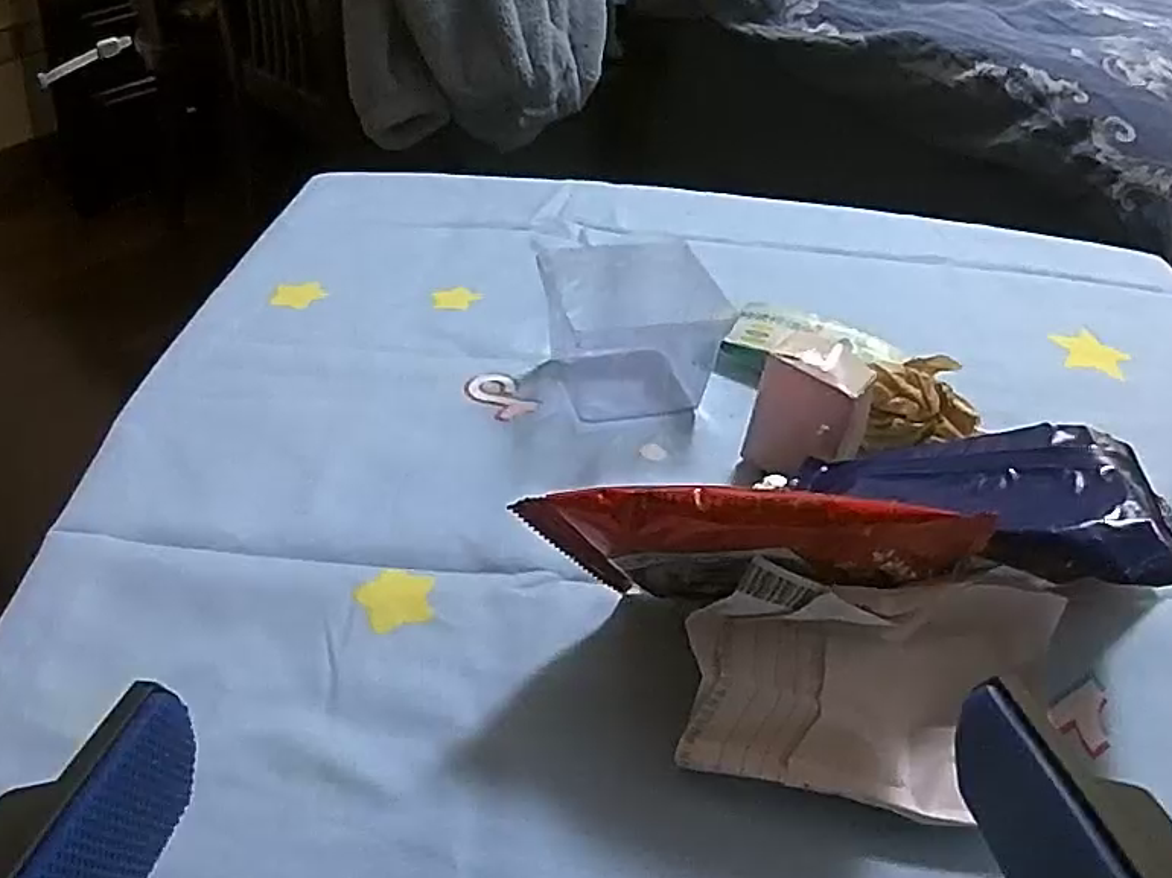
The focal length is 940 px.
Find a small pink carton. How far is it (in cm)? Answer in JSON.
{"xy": [807, 411], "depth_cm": 32.1}
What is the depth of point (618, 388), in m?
0.359
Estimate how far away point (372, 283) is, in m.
0.453
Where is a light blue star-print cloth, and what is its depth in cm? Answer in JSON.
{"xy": [312, 837], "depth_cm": 22.1}
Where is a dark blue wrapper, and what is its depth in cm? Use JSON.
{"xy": [1043, 502], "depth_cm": 23.8}
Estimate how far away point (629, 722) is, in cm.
25.6
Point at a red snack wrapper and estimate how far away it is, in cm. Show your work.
Pixel: (738, 540)
Opposite edges: (548, 542), (990, 542)
Apparent span = 990 − 548 = 442 px
Physical span ≈ 11.7 cm
Distance = focal length × physical span ÷ apparent span = 940 × 11.7 ÷ 442 = 24.9 cm
